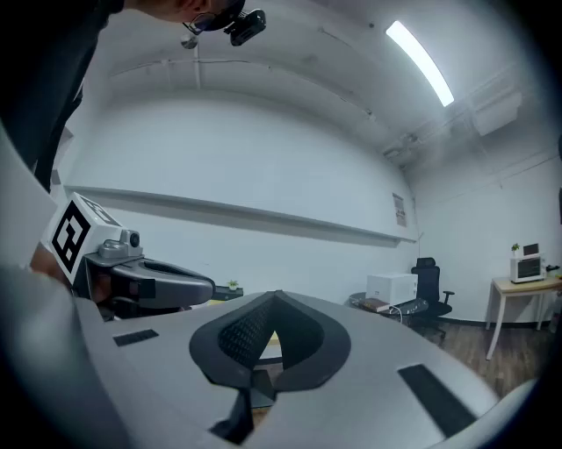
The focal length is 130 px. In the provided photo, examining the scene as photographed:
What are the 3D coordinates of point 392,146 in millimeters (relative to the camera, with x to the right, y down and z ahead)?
(2101, -1455, 1831)

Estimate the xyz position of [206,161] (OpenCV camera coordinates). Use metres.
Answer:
(-0.636, -0.543, 1.000)

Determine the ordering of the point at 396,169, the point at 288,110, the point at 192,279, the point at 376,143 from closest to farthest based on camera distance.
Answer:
the point at 192,279, the point at 288,110, the point at 376,143, the point at 396,169

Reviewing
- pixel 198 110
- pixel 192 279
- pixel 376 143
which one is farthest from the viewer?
pixel 376 143

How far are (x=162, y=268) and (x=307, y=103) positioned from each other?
2307 millimetres

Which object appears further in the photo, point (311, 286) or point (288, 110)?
point (288, 110)

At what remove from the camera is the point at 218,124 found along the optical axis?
1098 millimetres

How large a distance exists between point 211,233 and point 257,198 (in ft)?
1.628

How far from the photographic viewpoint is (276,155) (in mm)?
1233

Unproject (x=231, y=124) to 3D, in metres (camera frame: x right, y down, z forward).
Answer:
(-0.511, -1.038, 1.147)

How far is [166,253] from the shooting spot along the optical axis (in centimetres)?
88.7

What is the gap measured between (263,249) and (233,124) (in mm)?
1313

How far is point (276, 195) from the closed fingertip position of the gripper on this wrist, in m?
1.079

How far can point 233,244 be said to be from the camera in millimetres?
1096

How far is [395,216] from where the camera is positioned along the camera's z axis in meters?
1.726

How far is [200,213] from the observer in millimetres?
1051

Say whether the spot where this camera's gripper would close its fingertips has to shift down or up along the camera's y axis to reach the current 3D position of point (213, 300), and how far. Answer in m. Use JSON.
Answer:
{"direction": "down", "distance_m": 0.498}

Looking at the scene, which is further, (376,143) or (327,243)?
(376,143)

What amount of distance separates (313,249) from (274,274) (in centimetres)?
47.8

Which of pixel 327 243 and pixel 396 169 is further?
pixel 396 169

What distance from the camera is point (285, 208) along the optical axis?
3.757 ft

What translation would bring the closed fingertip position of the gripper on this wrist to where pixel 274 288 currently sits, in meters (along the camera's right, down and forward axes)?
(-0.048, 0.527, 1.016)

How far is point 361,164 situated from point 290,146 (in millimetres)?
1147

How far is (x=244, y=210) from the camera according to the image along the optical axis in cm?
111.0

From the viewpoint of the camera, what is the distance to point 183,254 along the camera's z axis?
36.98 inches

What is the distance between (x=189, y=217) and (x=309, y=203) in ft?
3.580

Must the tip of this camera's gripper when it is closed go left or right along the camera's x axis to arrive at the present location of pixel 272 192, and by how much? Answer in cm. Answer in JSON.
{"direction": "left", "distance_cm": 6.2}
